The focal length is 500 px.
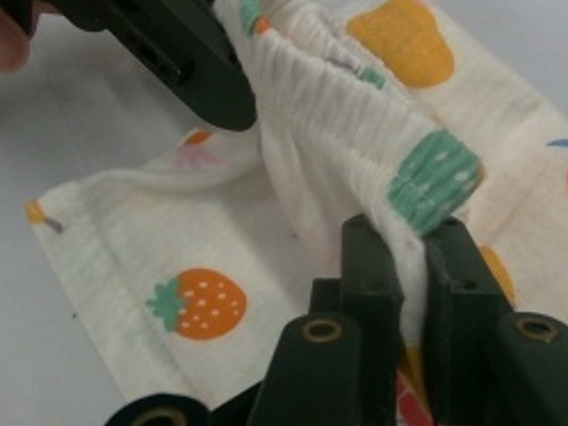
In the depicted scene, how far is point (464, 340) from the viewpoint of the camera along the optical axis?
7.1 cm

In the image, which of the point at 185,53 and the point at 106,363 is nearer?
the point at 185,53

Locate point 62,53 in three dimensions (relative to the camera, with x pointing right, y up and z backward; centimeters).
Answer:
(-10.2, 7.4, -24.8)

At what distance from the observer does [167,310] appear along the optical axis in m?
0.159

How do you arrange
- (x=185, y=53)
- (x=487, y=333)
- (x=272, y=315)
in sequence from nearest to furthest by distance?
(x=487, y=333) < (x=185, y=53) < (x=272, y=315)

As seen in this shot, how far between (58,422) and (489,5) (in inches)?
8.53

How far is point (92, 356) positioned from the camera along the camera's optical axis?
6.36 inches

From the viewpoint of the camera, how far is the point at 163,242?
0.168 meters

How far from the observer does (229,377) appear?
141 mm

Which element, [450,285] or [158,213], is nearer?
[450,285]

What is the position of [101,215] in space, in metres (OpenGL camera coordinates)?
(-0.058, -0.001, -0.168)

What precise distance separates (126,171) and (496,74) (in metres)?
0.121

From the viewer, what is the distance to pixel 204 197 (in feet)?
0.567

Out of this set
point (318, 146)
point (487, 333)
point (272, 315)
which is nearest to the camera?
point (487, 333)

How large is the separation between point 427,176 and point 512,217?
0.100 ft

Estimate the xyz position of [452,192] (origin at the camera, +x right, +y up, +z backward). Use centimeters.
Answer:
(3.1, 0.4, -8.7)

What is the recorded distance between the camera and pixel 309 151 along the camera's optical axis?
9.7cm

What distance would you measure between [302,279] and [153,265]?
0.048m

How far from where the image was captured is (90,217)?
16.7 centimetres

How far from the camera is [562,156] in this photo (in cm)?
10.4

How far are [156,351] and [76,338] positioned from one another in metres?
0.029
